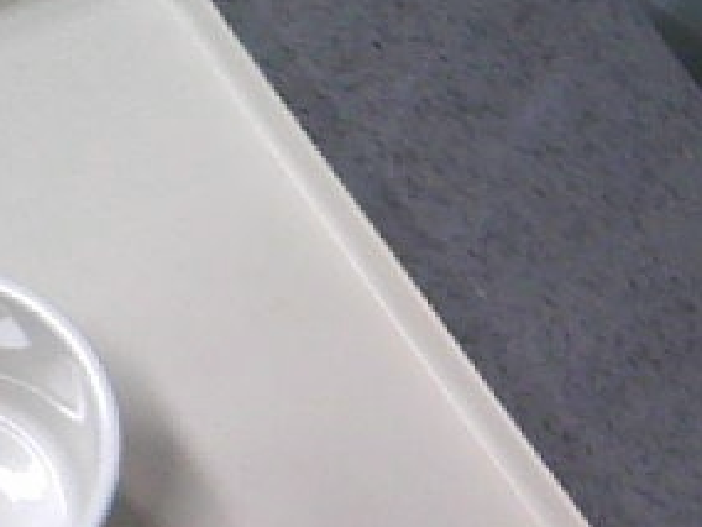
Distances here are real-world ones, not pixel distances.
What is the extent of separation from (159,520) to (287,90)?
0.17 metres

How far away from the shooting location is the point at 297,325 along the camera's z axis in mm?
407

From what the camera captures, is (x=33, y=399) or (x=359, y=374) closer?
(x=33, y=399)

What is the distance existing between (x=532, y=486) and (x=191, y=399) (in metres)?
0.12

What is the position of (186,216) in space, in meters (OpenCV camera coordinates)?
(-0.056, -0.016, 0.416)

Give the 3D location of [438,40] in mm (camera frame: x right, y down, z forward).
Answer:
(34, -85, 475)

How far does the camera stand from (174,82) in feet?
1.43

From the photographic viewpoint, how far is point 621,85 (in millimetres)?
488

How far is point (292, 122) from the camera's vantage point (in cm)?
42.9

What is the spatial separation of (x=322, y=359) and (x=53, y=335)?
4.49 inches

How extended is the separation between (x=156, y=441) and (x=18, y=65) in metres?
0.14

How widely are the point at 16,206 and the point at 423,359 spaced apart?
144 mm

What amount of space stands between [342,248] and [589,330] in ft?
0.31

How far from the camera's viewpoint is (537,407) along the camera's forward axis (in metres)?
0.42

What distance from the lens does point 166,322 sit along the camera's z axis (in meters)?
0.40

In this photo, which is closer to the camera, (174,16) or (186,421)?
(186,421)

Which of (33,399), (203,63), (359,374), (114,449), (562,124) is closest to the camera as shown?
(114,449)

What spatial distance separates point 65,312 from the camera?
1.288 ft

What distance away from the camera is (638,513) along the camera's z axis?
0.41 meters

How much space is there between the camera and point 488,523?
39.2 cm

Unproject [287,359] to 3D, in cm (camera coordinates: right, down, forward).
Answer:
(-2.1, 3.2, 40.2)

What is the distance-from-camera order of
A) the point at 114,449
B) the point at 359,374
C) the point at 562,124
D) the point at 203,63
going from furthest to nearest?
the point at 562,124 → the point at 203,63 → the point at 359,374 → the point at 114,449

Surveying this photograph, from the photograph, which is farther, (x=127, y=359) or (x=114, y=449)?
(x=127, y=359)
